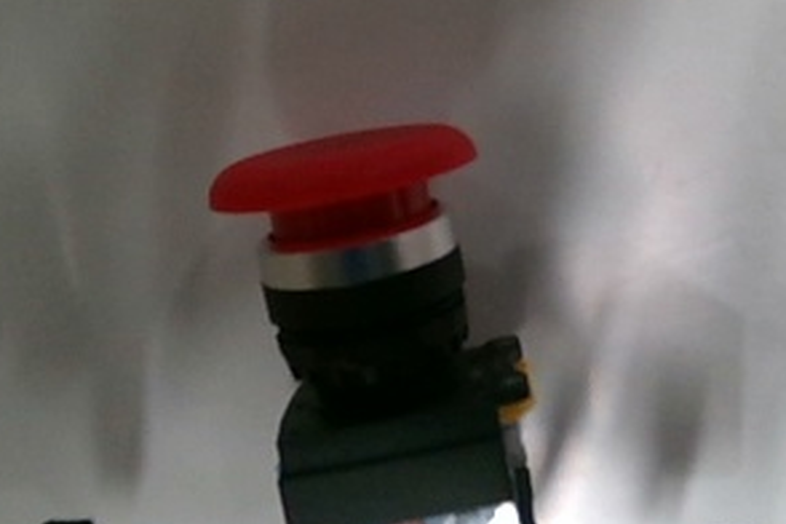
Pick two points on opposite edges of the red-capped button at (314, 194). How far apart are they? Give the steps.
Real span: about 3.4 cm
Edges: (225, 211), (461, 168)
Span in the image = sqrt((461 - 225)^2 + (211 - 168)^2) = 240 px
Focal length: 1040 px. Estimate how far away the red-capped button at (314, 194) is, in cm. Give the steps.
Depth = focal length * real span / span in the image = 1040 * 3.4 / 240 = 14.7 cm
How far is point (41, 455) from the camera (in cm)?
17.8
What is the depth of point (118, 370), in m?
0.177
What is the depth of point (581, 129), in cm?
17.3
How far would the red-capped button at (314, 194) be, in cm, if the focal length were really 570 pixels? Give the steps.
Depth = focal length * real span / span in the image = 570 * 3.4 / 240 = 8.1 cm
